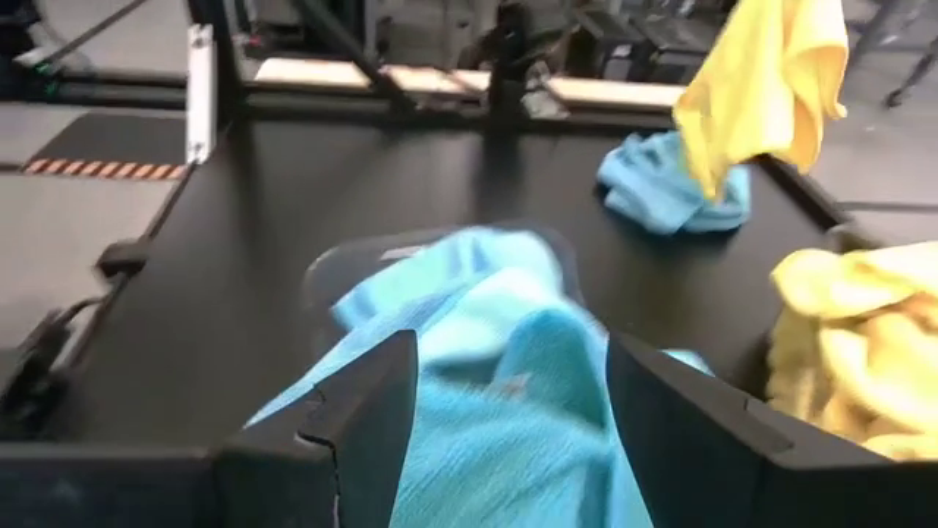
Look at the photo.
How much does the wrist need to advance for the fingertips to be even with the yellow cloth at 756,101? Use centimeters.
33.5 centimeters.
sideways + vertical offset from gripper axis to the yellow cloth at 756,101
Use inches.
You'd move 9.2 inches right and 1.9 inches up.
